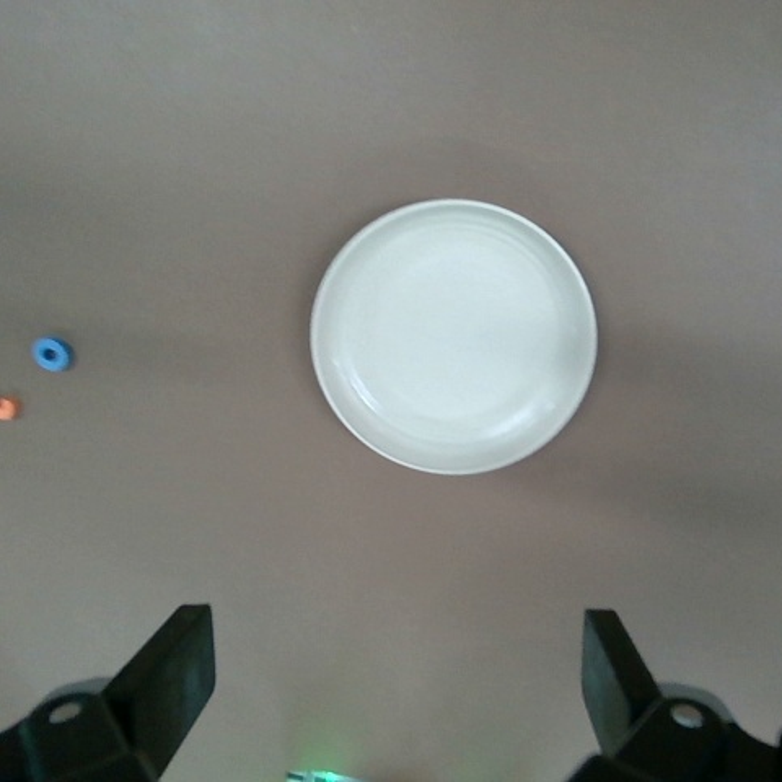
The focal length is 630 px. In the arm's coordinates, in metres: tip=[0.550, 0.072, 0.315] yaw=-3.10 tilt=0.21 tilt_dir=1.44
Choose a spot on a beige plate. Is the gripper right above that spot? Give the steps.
Beige plate: at (453, 336)
Going straight down, the gripper lands at: (441, 339)
Gap right in the picture ≈ 0.008 m
Gap up in the picture ≈ 0.003 m
Picture right, in the arm's axes = (cos(yaw), sin(yaw)) = (cos(-3.10), sin(-3.10)) = (-0.999, -0.042)
Picture up, in the arm's axes = (-sin(yaw), cos(yaw)) = (0.042, -0.999)
Move = gap right × picture right + gap up × picture up = 0.008 × (-0.999, -0.042) + 0.003 × (0.042, -0.999) = (-0.008, -0.003) m
New position = tip + move = (0.550, 0.072) + (-0.008, -0.003) = (0.542, 0.069) m
Length of the move = √((-0.008)² + (-0.003)²) = 0.009 m
Lined up (within 0.02 m)? 0.009 < 0.02, so yes
